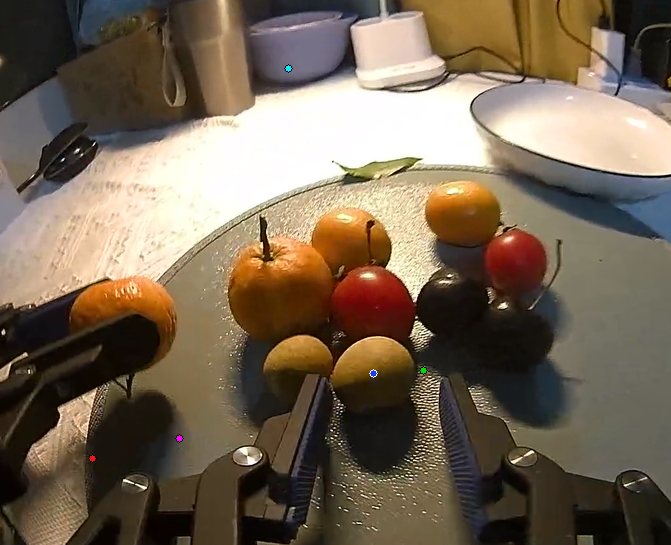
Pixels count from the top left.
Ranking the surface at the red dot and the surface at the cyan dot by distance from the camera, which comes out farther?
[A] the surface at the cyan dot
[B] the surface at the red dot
A
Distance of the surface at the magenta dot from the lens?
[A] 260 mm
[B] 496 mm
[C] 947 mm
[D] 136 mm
D
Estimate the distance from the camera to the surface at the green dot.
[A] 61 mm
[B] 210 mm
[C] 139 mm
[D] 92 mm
C
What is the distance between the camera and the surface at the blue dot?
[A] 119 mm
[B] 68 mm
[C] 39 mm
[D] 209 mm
A
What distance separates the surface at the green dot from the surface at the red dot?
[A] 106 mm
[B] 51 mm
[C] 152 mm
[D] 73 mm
C
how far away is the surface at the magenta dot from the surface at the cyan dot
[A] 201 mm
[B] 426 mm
B
